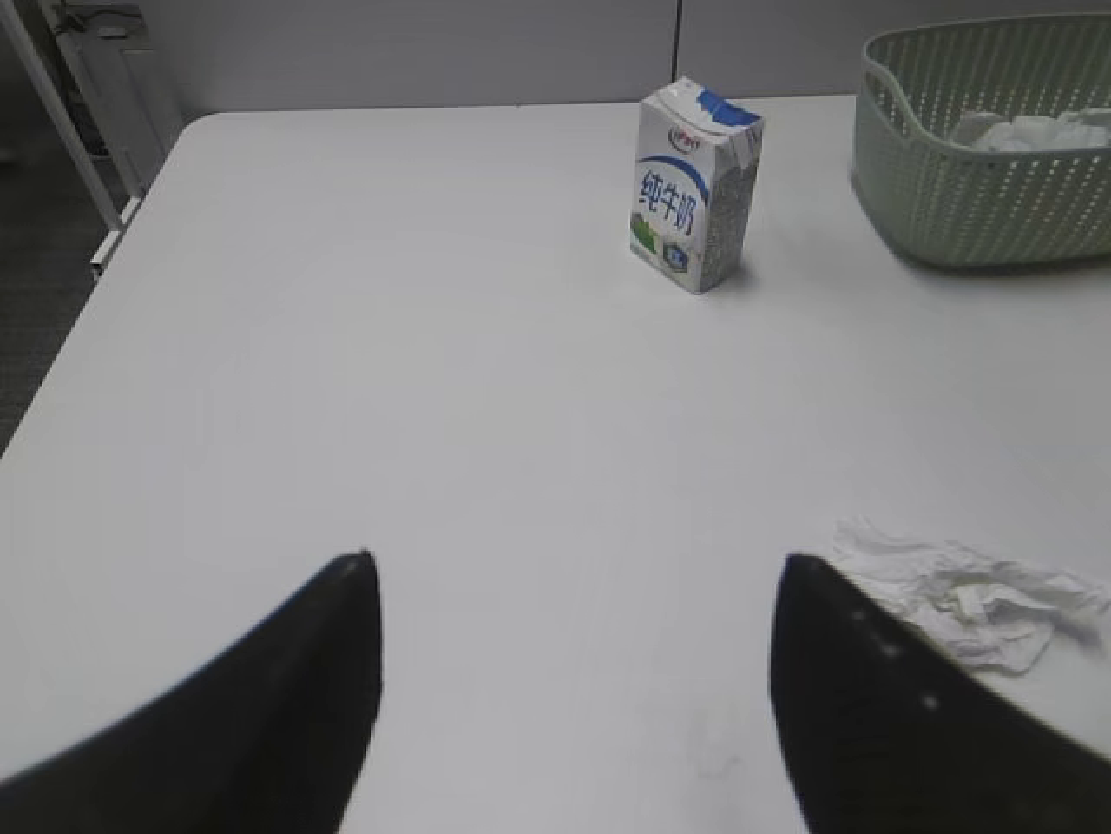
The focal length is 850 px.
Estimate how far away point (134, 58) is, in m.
1.078
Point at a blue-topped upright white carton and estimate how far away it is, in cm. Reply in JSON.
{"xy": [695, 190], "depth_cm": 47.4}
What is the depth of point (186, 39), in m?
0.628
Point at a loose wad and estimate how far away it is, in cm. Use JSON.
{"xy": [964, 589], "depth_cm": 36.5}
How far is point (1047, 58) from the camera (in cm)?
57.4
